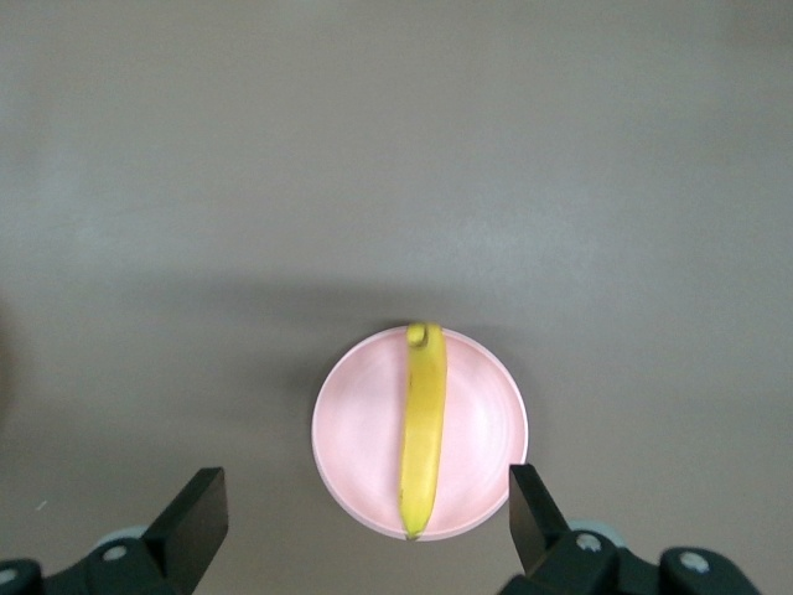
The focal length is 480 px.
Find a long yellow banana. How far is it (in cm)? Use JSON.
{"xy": [425, 403], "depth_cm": 40.2}
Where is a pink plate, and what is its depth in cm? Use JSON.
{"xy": [356, 428], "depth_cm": 45.2}
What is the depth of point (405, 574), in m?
0.47
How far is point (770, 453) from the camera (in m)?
0.43
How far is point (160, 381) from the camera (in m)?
0.47
